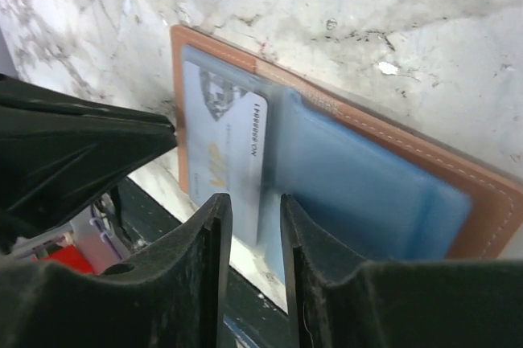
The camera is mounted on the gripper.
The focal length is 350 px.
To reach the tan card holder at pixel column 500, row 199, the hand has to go right.
